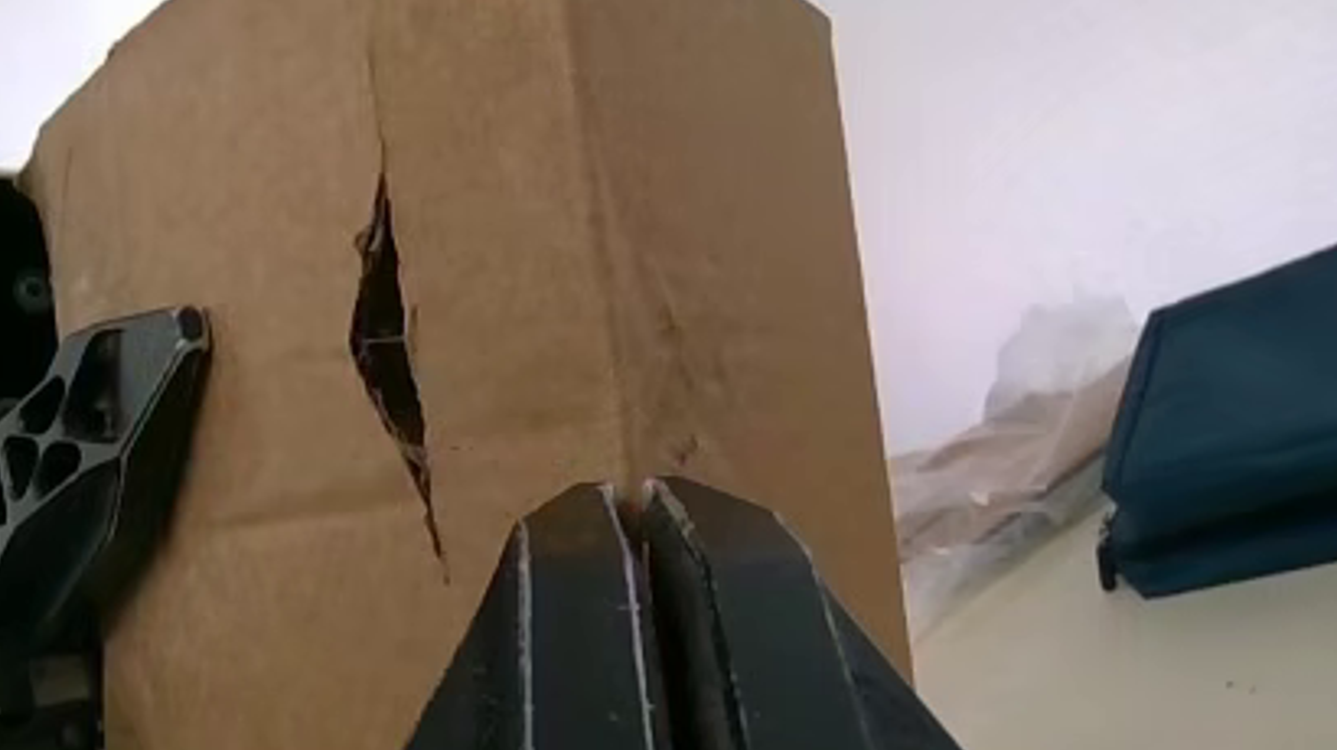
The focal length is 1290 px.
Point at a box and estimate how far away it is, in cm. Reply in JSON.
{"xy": [474, 141], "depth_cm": 11.0}
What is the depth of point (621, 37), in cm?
10.8
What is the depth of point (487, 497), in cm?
11.2
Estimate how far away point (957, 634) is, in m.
0.58
